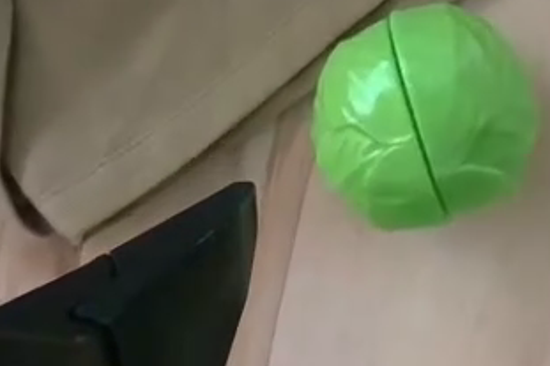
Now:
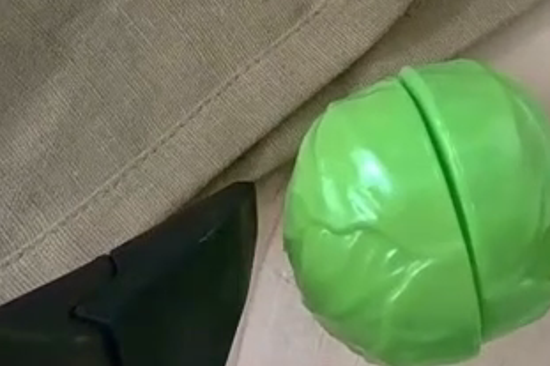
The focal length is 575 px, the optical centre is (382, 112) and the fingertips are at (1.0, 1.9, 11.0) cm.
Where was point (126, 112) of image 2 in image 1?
[216, 41]
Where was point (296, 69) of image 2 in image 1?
[340, 8]
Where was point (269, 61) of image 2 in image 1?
[321, 1]
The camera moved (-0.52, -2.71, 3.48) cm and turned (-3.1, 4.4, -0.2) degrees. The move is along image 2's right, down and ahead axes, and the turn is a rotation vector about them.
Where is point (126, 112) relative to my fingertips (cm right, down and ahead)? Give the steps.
Same point in image 1: (216, 41)
Lens distortion: small
Corrected for the turn = (216, 41) rotated by (3.1, -4.4, 0.2) degrees = (166, 6)
Disparity in y = 6 - 112 = -106 px
Pixels from centre = 6 - 112 = -106 px
Depth = (focal length × move down - pixels from centre × move ahead) / disparity = (575 × (-2.71) - (-106) × 3.48) / (-106) = (-1558.25 - (-368.88)) / (-106) = -1189.37 / (-106) = 11.2 cm
Right of the camera = (x - centre x) × depth / focal length = (126 - 382) × 11.2 / 575 = -5.0 cm
Down from the camera = (y - centre y) × depth / focal length = (112 - 112) × 11.2 / 575 = 0.0 cm
Offset = (right, down, depth) - fingertips = (-5.0, 0.0, 11.2) - (1.0, 1.9, 11.0) = (-6.0, -1.9, 0.2) cm
Between the fingers? no
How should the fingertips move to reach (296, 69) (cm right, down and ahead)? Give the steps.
Same point in image 1: (340, 8)
Lens distortion: small
Corrected for the turn = (340, 8) rotated by (3.1, -4.4, 0.2) degrees = (295, -26)
Disparity in y = -26 - 69 = -95 px
Pixels from centre = -26 - 112 = -138 px
Depth = (focal length × move down - pixels from centre × move ahead) / disparity = (575 × (-2.71) - (-138) × 3.48) / (-95) = (-1558.25 - (-480.24)) / (-95) = -1078.01 / (-95) = 11.3 cm
Right of the camera = (x - centre x) × depth / focal length = (296 - 382) × 11.3 / 575 = -1.7 cm
Down from the camera = (y - centre y) × depth / focal length = (69 - 112) × 11.3 / 575 = -0.8 cm
Offset = (right, down, depth) - fingertips = (-1.7, -0.8, 11.3) - (1.0, 1.9, 11.0) = (-2.7, -2.7, 0.3) cm
Between the fingers? no
